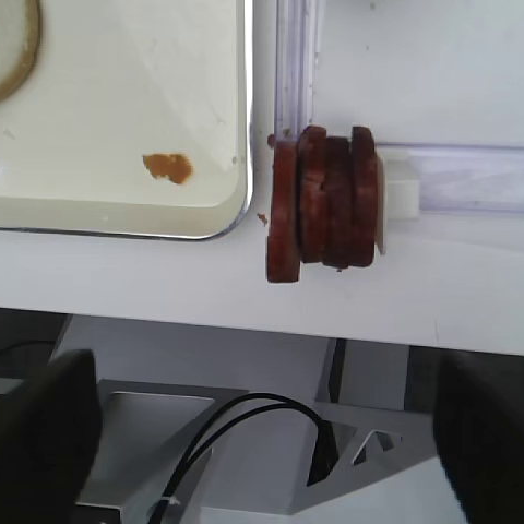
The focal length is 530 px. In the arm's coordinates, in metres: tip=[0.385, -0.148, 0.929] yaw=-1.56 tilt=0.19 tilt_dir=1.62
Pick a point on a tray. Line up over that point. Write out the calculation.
Tray: at (135, 79)
Where the gripper would land: (314, 230)
Error right in the image ≈ -0.094 m
Error up in the image ≈ 0.052 m
Image right, in the arm's axes = (cos(yaw), sin(yaw)) = (cos(-1.56), sin(-1.56)) = (0.011, -1.000)
Image up, in the arm's axes = (-sin(yaw), cos(yaw)) = (1.000, 0.011)
Move = error right × image right + error up × image up = -0.094 × (0.011, -1.000) + 0.052 × (1.000, 0.011) = (0.051, 0.095) m
Goal = tip + move = (0.385, -0.148) + (0.051, 0.095) = (0.436, -0.053) m
Distance to move = √(0.051² + 0.095²) = 0.108 m
Already lined up (within 0.02 m)? 0.108 ≥ 0.02, so no
